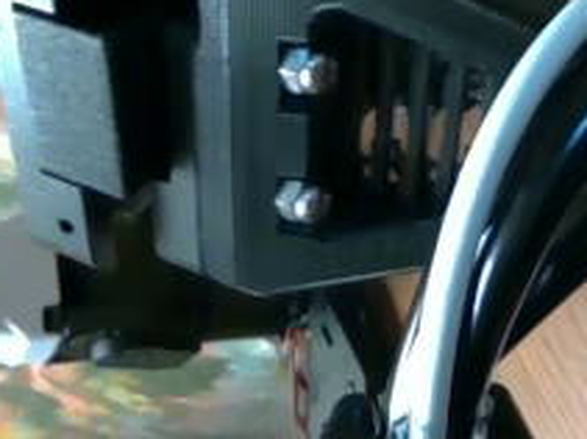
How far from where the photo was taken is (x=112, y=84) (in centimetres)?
12.4

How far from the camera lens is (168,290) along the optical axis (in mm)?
497

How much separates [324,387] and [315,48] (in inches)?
15.83

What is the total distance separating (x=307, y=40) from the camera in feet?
0.383

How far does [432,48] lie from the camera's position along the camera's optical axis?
0.115 m

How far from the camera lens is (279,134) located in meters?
0.126

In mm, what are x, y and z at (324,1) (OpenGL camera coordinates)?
(4, 28, -113)

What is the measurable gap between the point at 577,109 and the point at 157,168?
0.066m

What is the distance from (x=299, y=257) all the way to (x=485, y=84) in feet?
0.129

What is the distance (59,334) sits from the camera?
45.7cm

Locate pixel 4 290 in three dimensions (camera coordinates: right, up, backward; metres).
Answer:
(-0.136, -0.033, -0.454)

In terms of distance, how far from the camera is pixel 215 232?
137 millimetres

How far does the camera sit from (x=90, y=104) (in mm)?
127

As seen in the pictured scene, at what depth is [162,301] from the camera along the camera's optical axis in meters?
0.494

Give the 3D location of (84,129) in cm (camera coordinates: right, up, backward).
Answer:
(-2.9, 1.3, -13.0)
